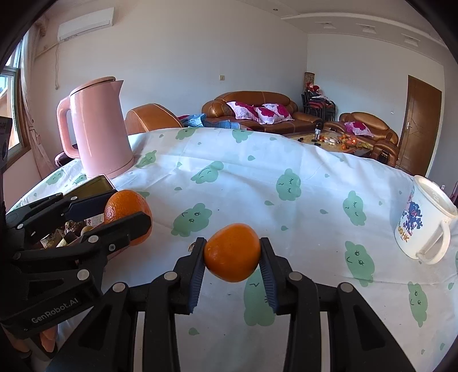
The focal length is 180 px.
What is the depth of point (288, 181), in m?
0.288
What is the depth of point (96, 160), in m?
0.294
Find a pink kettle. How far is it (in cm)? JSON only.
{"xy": [104, 151], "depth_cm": 29.6}
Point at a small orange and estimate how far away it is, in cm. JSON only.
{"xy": [232, 251], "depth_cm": 9.5}
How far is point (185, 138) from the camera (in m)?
0.369
